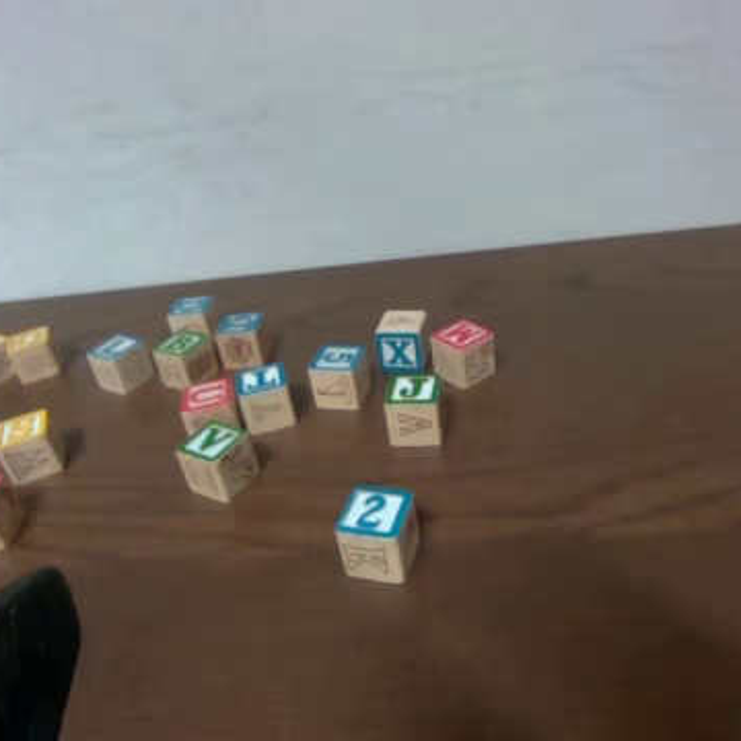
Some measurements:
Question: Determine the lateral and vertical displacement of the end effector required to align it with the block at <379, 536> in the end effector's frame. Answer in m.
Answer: Left by 0.007 m, down by 0.116 m

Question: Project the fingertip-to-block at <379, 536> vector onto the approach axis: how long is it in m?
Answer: 0.162 m

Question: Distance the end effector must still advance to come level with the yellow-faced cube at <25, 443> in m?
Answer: 0.266 m

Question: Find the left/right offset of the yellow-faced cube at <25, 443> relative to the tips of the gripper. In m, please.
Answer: Left by 0.220 m

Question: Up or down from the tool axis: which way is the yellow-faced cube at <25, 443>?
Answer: Down

